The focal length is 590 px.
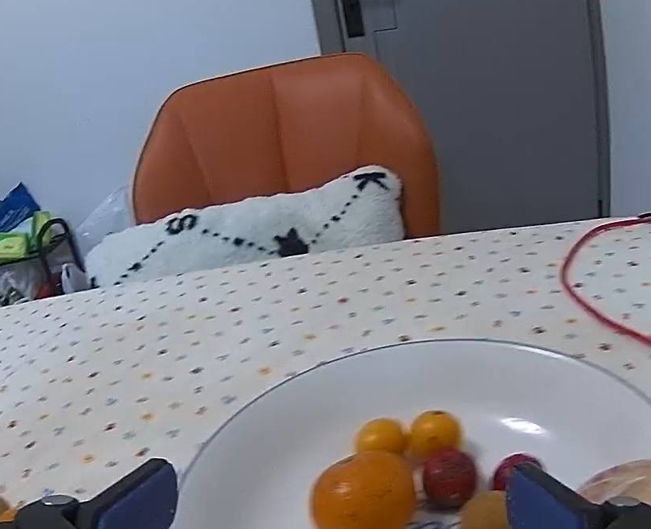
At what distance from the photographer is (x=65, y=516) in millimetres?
83

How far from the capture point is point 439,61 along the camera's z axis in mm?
1736

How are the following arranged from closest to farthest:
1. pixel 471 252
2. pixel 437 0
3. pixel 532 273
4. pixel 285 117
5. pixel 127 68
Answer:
pixel 532 273 → pixel 471 252 → pixel 285 117 → pixel 437 0 → pixel 127 68

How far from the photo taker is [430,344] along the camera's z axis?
296mm

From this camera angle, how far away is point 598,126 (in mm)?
1761

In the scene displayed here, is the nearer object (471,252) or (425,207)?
(471,252)

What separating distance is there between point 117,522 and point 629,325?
0.34 metres

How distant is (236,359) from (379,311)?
107mm

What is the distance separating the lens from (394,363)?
0.969 feet

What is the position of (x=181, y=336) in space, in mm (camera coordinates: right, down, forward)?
(-110, 54, 443)

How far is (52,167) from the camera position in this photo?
195.1cm

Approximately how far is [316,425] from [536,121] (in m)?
1.73

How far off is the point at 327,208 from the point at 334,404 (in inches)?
23.68

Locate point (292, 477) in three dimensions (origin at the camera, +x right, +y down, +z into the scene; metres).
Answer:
(-0.015, 0.097, 0.260)

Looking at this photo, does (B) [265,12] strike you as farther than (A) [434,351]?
Yes

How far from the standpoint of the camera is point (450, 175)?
6.166 feet

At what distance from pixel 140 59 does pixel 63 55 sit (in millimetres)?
288

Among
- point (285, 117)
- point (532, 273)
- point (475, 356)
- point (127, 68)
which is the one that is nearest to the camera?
point (475, 356)

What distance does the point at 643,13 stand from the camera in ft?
4.30

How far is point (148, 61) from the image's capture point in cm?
179.8

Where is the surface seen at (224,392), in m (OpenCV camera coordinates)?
(-0.063, 0.079, 0.361)

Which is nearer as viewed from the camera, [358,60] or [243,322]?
[243,322]

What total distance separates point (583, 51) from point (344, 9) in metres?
0.76
